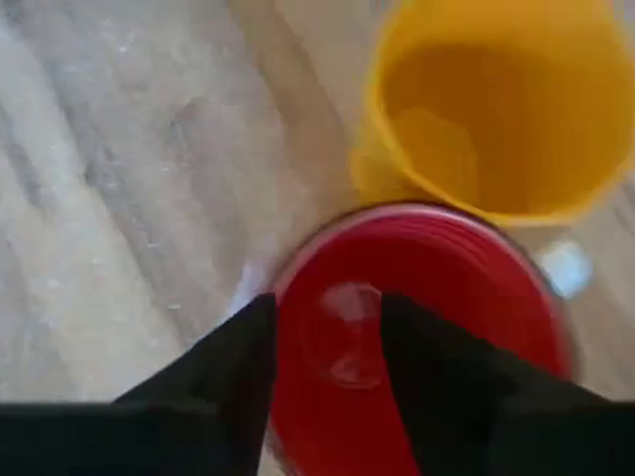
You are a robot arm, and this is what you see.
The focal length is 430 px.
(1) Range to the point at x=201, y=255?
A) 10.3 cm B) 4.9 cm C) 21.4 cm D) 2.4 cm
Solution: C)
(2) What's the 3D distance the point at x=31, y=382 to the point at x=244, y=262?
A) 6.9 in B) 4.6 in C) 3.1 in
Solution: B)
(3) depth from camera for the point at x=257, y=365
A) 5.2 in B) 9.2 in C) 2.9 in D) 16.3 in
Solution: C)
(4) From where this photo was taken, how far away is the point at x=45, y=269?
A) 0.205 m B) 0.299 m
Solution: A)
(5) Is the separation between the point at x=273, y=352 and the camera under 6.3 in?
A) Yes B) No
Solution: A)
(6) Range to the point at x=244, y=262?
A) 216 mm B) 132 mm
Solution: A)
